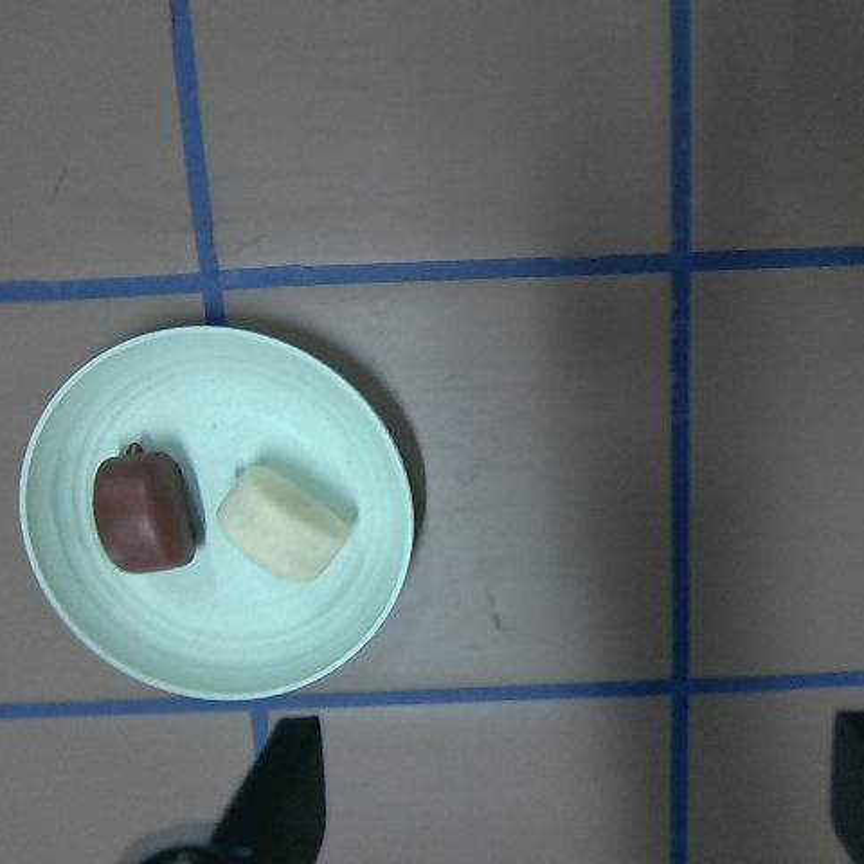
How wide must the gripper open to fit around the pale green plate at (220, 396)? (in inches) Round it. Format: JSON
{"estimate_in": 8}
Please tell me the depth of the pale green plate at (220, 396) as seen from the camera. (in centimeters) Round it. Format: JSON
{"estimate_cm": 44}
